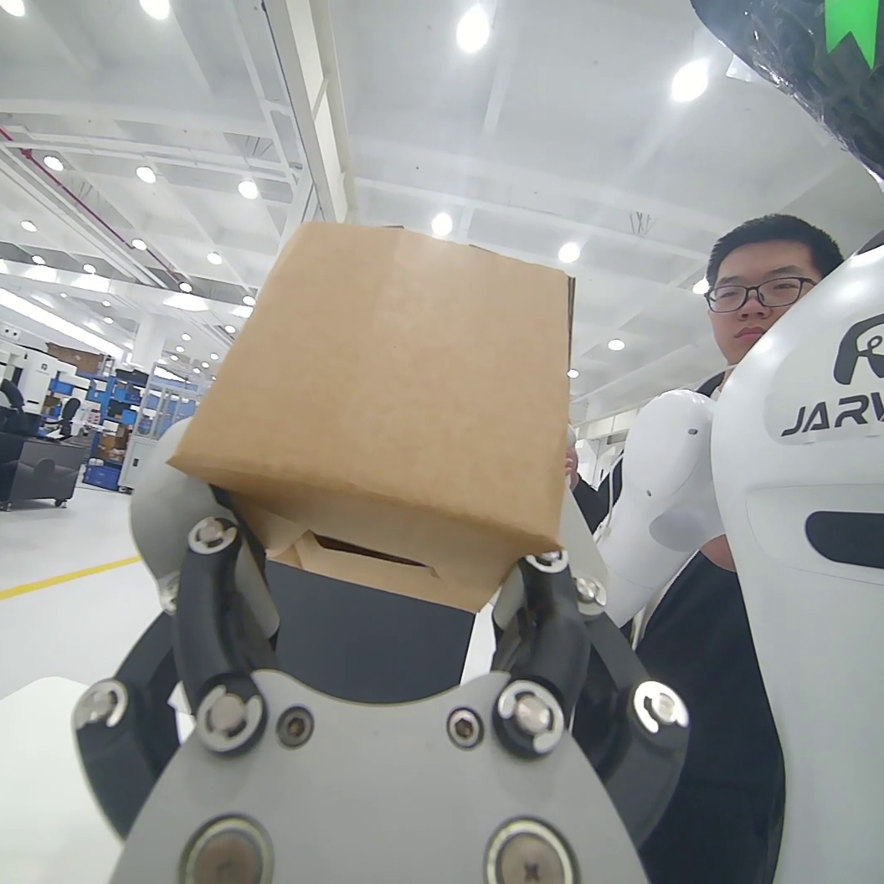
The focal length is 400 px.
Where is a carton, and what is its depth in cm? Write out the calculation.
Location: (382, 422)
Edges: (220, 366), (563, 452)
Size in pixels = sqrt((563 - 220)**2 + (452 - 366)**2) = 354 px
Real size ~ 7.9 cm
Depth = focal length * real size / size in pixels = 400 * 7.9 / 354 = 8.9 cm
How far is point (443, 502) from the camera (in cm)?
7.9
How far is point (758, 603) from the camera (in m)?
0.201
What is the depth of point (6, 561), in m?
2.497
